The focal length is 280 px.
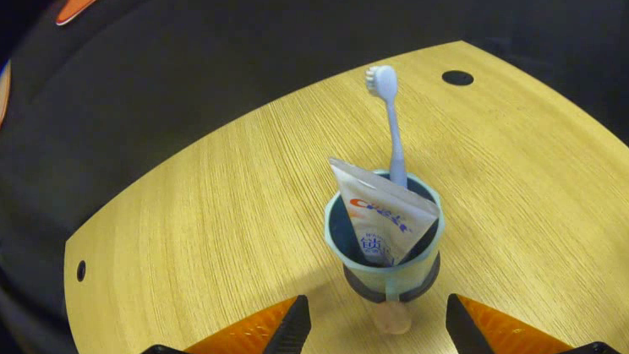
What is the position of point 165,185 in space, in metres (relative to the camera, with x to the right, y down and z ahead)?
(-0.259, 0.010, 0.413)

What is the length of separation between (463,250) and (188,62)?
1.447ft

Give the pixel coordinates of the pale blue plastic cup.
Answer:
(384, 260)

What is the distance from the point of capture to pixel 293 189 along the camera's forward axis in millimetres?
326

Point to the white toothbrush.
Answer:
[390, 117]

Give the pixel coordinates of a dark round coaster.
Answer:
[431,277]

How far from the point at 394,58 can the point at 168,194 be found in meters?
0.472

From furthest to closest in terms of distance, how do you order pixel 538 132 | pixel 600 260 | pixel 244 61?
pixel 244 61, pixel 538 132, pixel 600 260

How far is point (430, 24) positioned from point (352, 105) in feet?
0.824

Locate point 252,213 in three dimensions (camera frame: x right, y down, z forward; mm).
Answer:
(-77, 48, 323)

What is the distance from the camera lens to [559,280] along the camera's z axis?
16.0 cm

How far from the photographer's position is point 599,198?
0.604 ft

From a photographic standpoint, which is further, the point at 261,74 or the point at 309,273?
the point at 261,74

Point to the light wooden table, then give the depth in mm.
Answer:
(564,184), 214 mm

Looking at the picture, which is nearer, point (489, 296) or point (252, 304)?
point (489, 296)

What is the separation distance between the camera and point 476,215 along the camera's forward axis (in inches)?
9.23

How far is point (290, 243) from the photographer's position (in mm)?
282

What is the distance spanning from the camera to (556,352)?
4.5 centimetres

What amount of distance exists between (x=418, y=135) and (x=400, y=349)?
27.7 cm

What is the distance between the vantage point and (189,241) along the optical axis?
32.9cm

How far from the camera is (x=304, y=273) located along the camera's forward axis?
0.256 meters
